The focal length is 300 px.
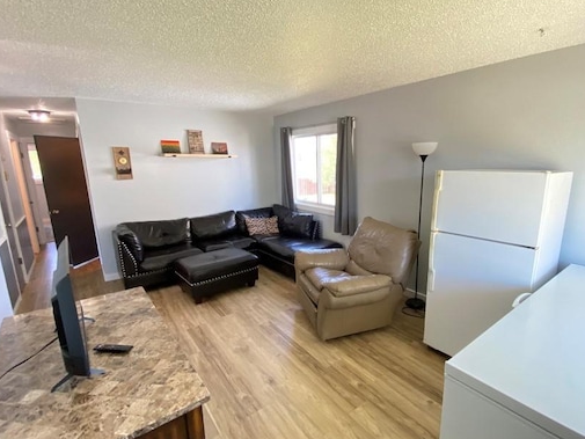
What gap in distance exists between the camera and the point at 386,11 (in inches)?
62.9

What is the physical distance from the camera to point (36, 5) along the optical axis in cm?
164

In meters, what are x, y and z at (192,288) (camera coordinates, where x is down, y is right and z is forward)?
(0.79, -1.10, 3.46)

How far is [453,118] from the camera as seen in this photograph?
9.12ft

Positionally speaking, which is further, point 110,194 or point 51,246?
point 51,246

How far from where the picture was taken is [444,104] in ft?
9.33

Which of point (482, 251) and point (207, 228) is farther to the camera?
point (207, 228)

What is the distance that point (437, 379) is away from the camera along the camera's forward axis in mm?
2111

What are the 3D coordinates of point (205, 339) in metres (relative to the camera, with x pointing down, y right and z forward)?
(1.12, -0.78, 2.81)

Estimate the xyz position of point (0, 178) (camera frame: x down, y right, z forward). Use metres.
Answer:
(-0.51, -3.72, 4.21)

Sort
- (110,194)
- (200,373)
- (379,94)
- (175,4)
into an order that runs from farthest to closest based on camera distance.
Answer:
(110,194) > (379,94) > (200,373) > (175,4)

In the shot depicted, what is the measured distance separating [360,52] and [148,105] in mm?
3316

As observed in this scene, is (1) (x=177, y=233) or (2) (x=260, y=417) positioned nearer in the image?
(2) (x=260, y=417)

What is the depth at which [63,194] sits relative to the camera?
5.30 meters

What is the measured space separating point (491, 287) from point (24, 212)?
288 inches

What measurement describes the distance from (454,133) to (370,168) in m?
1.12

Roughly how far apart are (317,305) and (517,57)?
264cm

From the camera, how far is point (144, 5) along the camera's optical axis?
1.61 meters

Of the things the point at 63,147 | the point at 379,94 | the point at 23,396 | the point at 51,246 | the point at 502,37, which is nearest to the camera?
the point at 23,396

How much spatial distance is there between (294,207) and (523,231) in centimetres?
379

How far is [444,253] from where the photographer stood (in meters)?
2.21

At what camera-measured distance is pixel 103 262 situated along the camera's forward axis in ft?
14.4

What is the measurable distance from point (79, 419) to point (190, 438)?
0.37m
